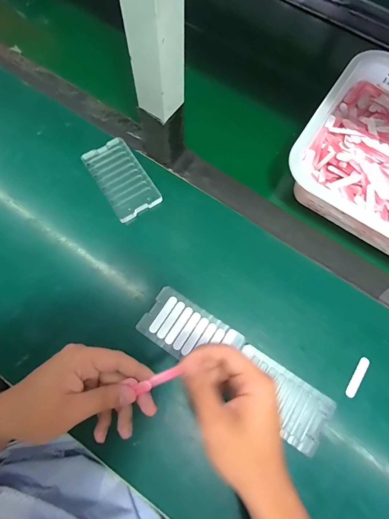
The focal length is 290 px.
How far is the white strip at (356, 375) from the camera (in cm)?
35.3
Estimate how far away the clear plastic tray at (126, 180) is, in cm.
43.1
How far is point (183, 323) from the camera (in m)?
0.355
